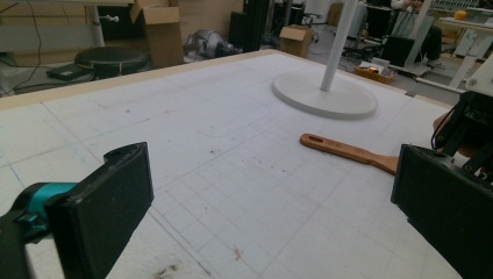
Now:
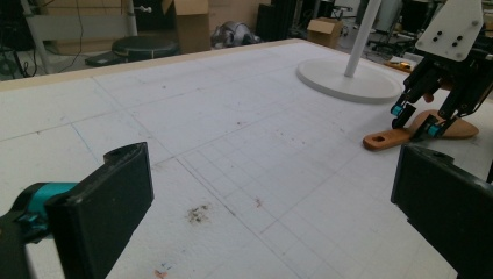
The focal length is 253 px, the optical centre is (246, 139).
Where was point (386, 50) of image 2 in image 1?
[355, 55]
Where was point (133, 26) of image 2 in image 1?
[99, 35]
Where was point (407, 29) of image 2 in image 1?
[373, 35]
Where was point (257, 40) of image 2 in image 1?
[230, 48]
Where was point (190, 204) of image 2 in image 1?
[156, 264]
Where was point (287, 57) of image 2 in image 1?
[262, 70]
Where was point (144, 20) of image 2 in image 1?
[112, 28]
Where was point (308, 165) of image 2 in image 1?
[290, 199]
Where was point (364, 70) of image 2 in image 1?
[340, 83]
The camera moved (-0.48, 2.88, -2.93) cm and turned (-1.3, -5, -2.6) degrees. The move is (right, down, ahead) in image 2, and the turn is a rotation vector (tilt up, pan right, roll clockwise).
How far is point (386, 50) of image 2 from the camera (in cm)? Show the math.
Match in image 1: (355, 55)
Lens distortion: small
Without the rotation = (355, 55) rotated by (1.3, 5, 2.6) degrees = (387, 51)
Shift in x = 387 - 386 = 1 px, too small to triangulate
Depth ≈ 332.2 cm
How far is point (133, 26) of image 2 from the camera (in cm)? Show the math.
Match in image 1: (99, 35)
Lens distortion: small
Without the rotation = (99, 35) rotated by (1.3, 5, 2.6) degrees = (131, 27)
Shift in x = 131 - 133 = -2 px, too small to triangulate
Depth ≈ 180.7 cm
